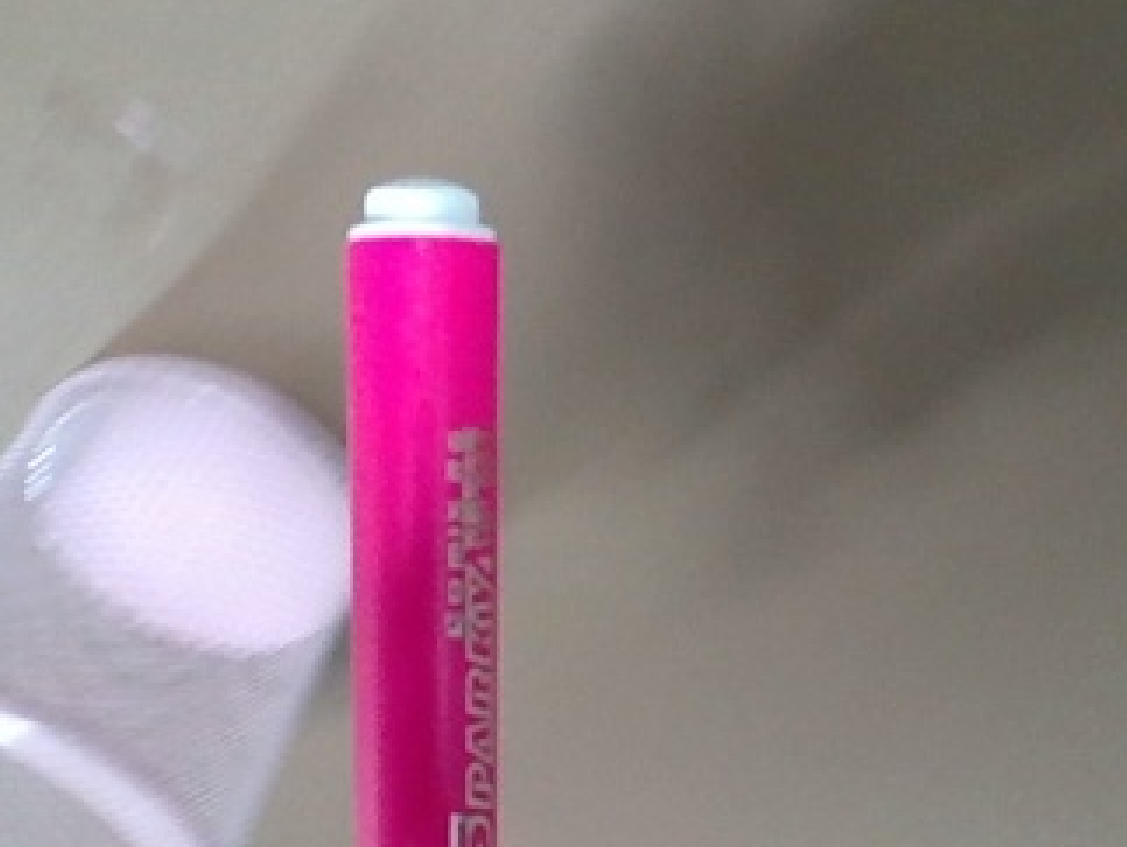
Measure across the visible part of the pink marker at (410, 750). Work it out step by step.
Actual size ≈ 1.4 cm
Endpoints: (358, 750), (495, 750)
Size in the image = 495 - 358 = 137 px
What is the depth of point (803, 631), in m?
0.285
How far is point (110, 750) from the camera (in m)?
0.210
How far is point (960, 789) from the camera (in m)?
0.305
